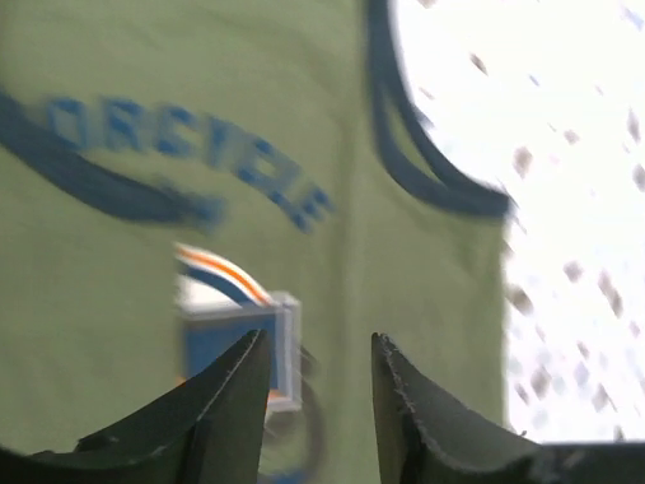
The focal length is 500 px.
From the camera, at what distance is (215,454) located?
0.273 feet

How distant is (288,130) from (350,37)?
74 mm

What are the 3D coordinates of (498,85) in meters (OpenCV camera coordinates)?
(0.127, -0.113, 0.356)

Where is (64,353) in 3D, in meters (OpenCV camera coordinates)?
(-0.126, 0.054, 0.245)

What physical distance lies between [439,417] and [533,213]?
0.323 metres

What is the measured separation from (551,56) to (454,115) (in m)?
0.109

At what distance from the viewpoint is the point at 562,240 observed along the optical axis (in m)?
0.380

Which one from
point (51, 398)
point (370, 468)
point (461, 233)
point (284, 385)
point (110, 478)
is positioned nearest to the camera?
point (110, 478)

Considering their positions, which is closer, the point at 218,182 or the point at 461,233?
the point at 218,182

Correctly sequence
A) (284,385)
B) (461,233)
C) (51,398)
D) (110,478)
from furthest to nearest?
(461,233)
(284,385)
(51,398)
(110,478)

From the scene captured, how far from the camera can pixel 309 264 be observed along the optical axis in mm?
296

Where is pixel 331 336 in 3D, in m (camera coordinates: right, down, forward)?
(0.006, 0.058, 0.301)

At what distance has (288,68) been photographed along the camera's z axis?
29.2 centimetres

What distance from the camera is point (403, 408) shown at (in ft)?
0.284

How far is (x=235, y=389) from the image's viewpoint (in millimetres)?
99

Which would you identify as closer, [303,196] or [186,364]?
[186,364]

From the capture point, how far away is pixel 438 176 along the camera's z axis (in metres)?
0.334

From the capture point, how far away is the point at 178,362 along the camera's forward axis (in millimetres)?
266

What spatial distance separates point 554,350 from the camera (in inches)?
14.80

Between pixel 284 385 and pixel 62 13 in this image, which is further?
pixel 284 385

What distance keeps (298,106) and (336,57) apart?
0.041 m

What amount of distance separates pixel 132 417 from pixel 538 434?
367mm

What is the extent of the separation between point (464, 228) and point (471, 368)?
9.9cm
